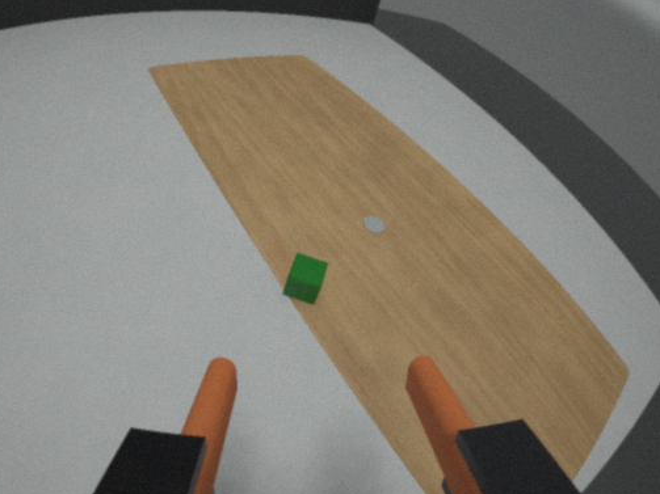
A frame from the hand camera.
Input: How much further from the lens than the cube seen at x=305, y=278 is the coin seen at x=374, y=224? Reply in plain English.
Output: Just about 3.6 inches.
Input: The point at x=0, y=304 to the coin seen at x=374, y=224, how far? Reply in plain English.
Output: I'd say 12.8 inches.
Input: Work out how far the point at x=206, y=148 is from the camera's viewpoint. Reply in plain English.
Output: Approximately 14.7 inches.
Input: Less than 22 inches from the camera: is that where the point at x=529, y=395 is? (Y/N)
Output: Y
Input: Depth-wise, the point at x=343, y=338 or the point at x=108, y=118: which comes first? Reply in plain English.
Output: Closer: the point at x=343, y=338
Input: I need the actual distance from the cube seen at x=305, y=278 to the point at x=108, y=118, not the on-screen one. Reply in plain English.
Output: They're about 12.1 inches apart.
